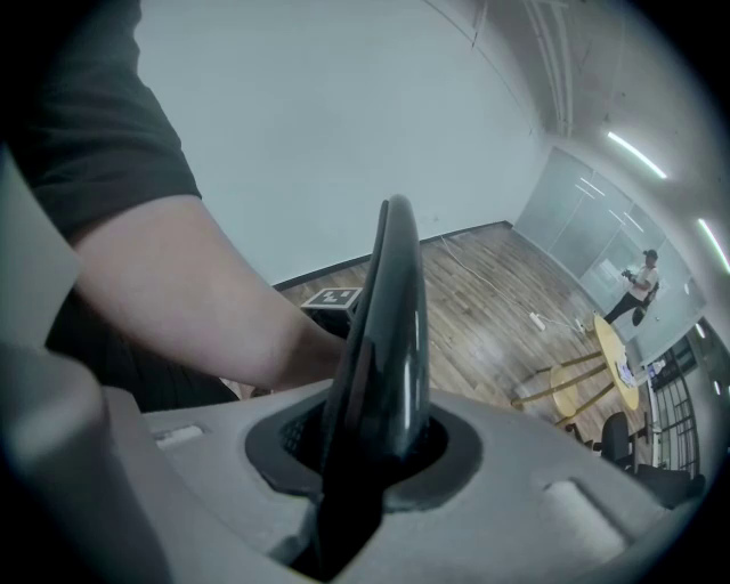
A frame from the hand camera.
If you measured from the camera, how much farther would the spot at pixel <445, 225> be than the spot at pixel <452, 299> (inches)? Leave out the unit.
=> 19.8
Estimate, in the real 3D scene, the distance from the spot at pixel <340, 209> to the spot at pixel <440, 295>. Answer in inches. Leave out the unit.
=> 40.6
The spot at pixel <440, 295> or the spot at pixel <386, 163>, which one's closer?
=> spot at pixel <386, 163>
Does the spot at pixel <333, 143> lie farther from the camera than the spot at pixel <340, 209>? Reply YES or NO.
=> NO
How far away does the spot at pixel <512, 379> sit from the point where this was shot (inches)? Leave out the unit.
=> 37.6
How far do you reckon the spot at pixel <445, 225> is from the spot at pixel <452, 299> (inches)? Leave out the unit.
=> 40.5
